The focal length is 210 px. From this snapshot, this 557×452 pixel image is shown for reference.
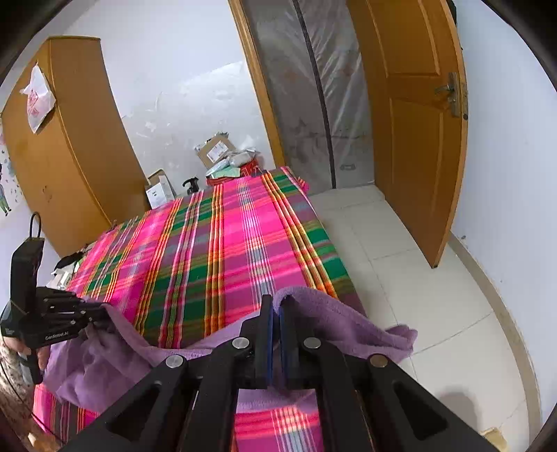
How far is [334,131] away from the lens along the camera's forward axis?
57.83 inches

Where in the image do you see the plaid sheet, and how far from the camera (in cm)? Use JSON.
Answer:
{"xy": [223, 243], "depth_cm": 38.9}

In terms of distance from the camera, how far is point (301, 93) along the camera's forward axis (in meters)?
1.271

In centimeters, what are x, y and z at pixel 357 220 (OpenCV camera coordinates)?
(57.4, -16.4, 143.7)

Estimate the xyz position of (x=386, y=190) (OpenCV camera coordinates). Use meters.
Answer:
(0.875, -0.424, 1.502)

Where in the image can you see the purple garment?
(334,320)

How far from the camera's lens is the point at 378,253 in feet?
3.833

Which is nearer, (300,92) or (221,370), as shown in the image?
(221,370)

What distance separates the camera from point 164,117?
42.72 inches

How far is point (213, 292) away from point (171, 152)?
133.9cm

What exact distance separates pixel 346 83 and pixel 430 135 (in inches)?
34.32

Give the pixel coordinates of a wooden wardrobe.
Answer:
(63, 139)

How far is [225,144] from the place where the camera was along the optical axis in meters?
1.132

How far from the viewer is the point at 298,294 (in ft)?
0.426

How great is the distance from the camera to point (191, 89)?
99.4 centimetres

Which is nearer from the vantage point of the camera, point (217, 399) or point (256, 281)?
point (217, 399)

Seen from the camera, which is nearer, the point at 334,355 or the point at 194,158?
the point at 334,355

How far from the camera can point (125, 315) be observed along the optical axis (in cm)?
29.7

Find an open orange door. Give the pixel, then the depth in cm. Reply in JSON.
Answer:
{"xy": [418, 139], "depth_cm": 83.3}

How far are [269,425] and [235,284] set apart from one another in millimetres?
199

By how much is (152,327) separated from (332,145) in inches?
67.02
